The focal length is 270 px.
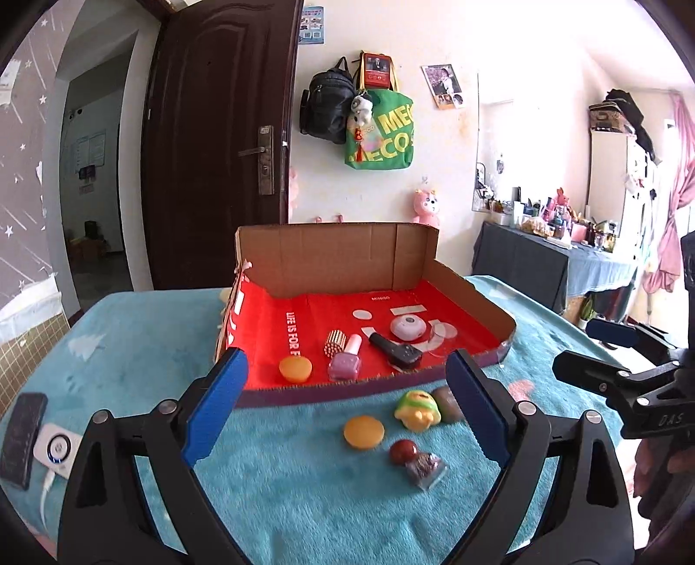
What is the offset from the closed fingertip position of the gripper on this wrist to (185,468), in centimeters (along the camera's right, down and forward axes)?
(-3.9, 1.2, -8.6)

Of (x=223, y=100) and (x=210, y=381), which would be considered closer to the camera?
(x=210, y=381)

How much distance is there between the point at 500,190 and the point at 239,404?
1.716 m

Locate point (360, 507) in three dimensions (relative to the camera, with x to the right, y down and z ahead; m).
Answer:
(0.012, 0.182, 0.153)

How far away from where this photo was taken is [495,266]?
1.335 m

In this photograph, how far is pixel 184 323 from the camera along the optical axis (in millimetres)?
383

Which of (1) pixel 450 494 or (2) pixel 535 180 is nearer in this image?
(1) pixel 450 494

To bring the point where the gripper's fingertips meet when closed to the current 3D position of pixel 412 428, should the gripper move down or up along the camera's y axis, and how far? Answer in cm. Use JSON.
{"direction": "down", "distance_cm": 10.8}

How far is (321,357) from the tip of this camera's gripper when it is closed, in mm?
214

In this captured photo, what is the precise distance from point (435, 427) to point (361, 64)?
4.434ft

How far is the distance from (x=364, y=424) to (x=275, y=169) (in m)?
0.899

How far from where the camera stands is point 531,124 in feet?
4.096

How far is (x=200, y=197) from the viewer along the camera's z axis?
97.9 centimetres

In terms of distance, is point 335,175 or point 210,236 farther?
point 335,175

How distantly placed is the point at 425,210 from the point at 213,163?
1.003m

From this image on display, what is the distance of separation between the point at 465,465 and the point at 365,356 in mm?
189

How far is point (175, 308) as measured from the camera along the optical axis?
42.1 centimetres

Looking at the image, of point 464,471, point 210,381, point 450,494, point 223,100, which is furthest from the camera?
point 223,100

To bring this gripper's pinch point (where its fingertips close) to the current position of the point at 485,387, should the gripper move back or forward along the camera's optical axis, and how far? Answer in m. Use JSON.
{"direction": "back", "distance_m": 0.053}

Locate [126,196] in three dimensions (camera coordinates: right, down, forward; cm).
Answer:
(-120.0, -44.2, 106.0)

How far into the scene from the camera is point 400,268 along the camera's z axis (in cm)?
51.5

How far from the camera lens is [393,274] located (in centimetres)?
51.6

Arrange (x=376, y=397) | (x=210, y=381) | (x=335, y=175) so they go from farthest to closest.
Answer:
(x=335, y=175)
(x=376, y=397)
(x=210, y=381)

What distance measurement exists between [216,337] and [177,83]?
1198mm

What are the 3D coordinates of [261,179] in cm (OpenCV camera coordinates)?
(-30.7, -36.0, 91.2)

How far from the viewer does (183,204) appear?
3.289ft

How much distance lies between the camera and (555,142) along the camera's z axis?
4.302 feet
